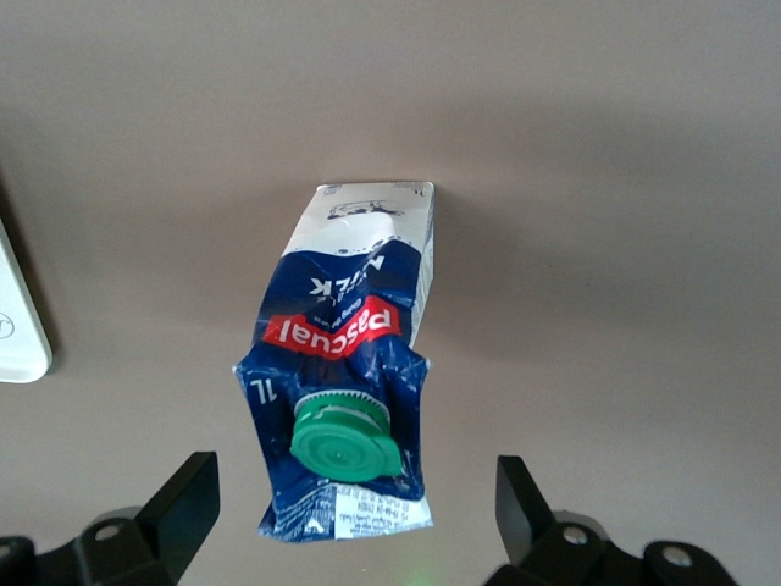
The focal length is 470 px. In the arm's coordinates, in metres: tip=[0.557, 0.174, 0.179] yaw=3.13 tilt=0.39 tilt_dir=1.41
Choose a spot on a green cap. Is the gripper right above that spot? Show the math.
Green cap: at (343, 440)
Going straight down, the gripper lands at: (362, 466)
Offset right in the picture ≈ -0.003 m
Offset up in the picture ≈ 0.025 m
Picture right, in the arm's axes = (cos(yaw), sin(yaw)) = (cos(3.13), sin(3.13)) = (-1.000, 0.012)
Picture up, in the arm's axes = (-sin(yaw), cos(yaw)) = (-0.012, -1.000)
Move = offset right · picture right + offset up · picture up = -0.003 · (-1.000, 0.012) + 0.025 · (-0.012, -1.000) = (0.003, -0.025) m
New position = tip + move = (0.557, 0.174) + (0.003, -0.025) = (0.560, 0.149) m
Distance to move = √(0.003² + (-0.025)²) = 0.025 m
Lined up (within 0.02 m)? 0.025 ≥ 0.02, so no
